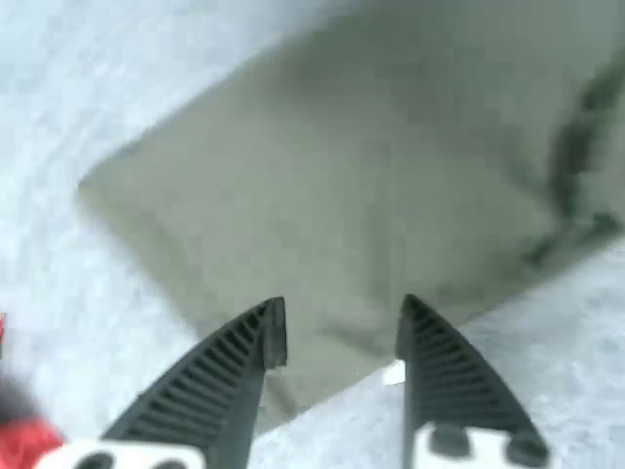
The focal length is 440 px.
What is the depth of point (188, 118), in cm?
20.1
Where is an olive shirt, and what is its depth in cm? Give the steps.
Location: (343, 187)
Edges: (312, 26), (471, 318)
Size in pixels = √((471 - 312)² + (318 - 26)²) = 332 px
Real size ≈ 16.0 cm
Depth = focal length · real size / size in pixels = 440 · 16.0 / 332 = 21.2 cm
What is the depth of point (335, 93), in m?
0.196
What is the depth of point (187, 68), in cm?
19.5
